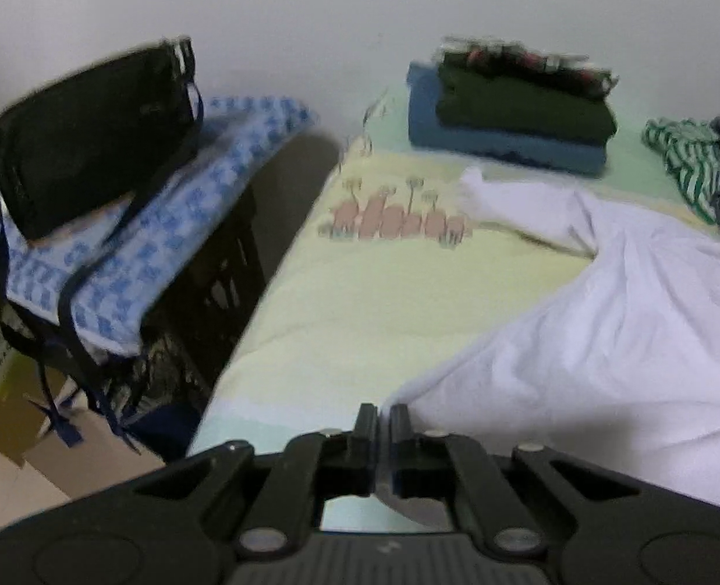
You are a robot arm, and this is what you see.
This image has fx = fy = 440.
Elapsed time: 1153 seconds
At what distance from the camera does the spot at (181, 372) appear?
710 millimetres.
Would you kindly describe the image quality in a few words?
Slightly blurry and soft
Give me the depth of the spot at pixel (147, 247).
390 millimetres.
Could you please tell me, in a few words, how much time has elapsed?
1153 seconds
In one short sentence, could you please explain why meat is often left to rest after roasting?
Resting helps the meat keep more of its juices when it is cut.
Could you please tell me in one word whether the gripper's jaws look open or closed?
Closed
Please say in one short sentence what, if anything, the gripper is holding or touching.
The gripper is pinching the edge of a white piece of clothing.
